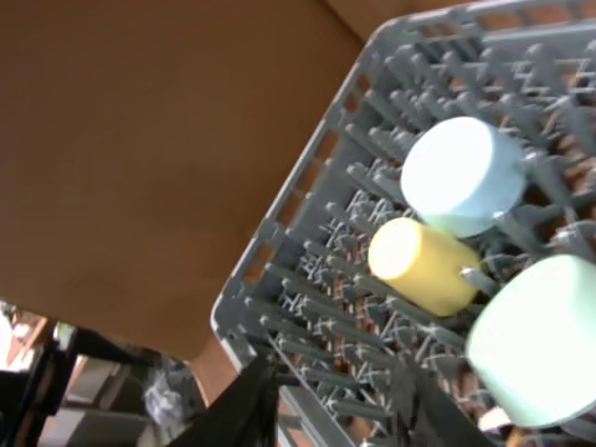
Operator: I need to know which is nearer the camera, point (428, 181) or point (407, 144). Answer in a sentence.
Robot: Of point (428, 181) and point (407, 144), the shallower in depth is point (428, 181).
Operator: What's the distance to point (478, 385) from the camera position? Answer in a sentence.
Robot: Point (478, 385) has a depth from the camera of 13 in.
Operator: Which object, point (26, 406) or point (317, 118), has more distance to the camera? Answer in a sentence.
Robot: When point (26, 406) and point (317, 118) are compared by camera distance, the farther is point (317, 118).
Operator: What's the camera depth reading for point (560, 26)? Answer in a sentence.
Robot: The z-distance from the camera to point (560, 26) is 15 in.
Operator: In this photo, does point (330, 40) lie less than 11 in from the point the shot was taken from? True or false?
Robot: false
